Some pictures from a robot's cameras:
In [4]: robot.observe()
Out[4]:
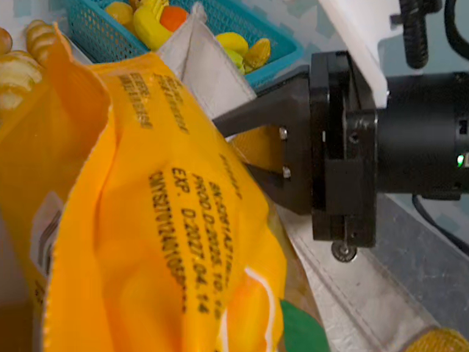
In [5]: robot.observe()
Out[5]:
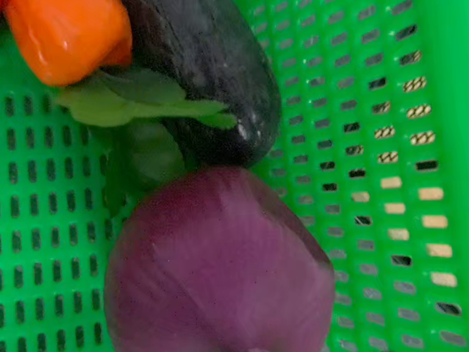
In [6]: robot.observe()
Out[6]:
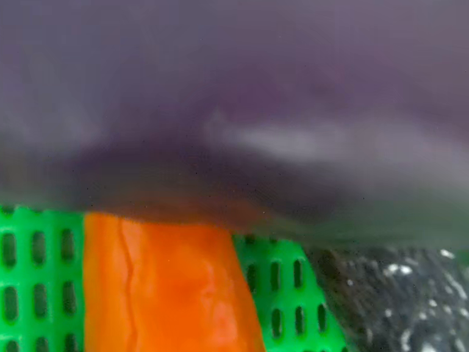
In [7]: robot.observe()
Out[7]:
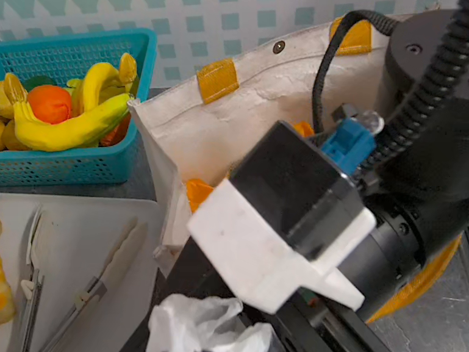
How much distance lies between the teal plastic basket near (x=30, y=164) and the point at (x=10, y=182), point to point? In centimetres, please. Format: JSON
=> {"result_cm": 7.8}
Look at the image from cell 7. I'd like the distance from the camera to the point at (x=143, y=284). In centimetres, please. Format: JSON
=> {"result_cm": 50.3}
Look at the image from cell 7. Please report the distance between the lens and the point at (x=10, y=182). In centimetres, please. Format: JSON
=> {"result_cm": 59.4}
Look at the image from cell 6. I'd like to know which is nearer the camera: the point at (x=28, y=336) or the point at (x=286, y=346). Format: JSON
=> {"result": "point at (x=28, y=336)"}
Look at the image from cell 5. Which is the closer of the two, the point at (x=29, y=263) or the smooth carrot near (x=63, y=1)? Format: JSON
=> {"result": "smooth carrot near (x=63, y=1)"}
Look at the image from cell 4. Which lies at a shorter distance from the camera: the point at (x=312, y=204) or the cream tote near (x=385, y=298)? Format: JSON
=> {"result": "point at (x=312, y=204)"}
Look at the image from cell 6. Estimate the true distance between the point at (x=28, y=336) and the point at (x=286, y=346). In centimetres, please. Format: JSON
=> {"result_cm": 7.0}
